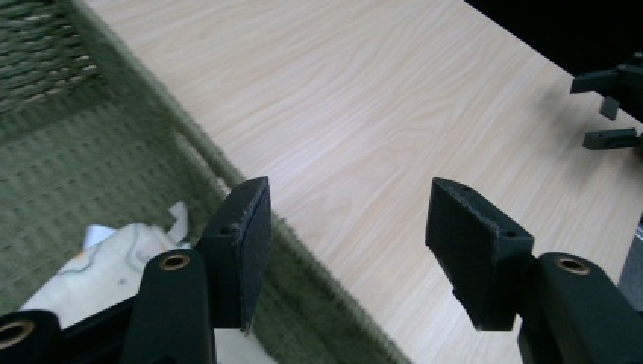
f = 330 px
Input: Give me the depth of the surface at [284, 137]. Answer in millimetres.
Output: 321 mm
Input: Give me the depth of the surface at [575, 160]. Answer in millimetres.
Output: 390 mm
Input: Give me the depth of the surface at [219, 69]. Answer in millimetres.
Output: 348 mm
Input: Give me the depth of the surface at [307, 14]. Answer in millimetres.
Output: 423 mm
Input: Give me the depth of the surface at [288, 223]. Answer in millimetres.
Output: 278 mm
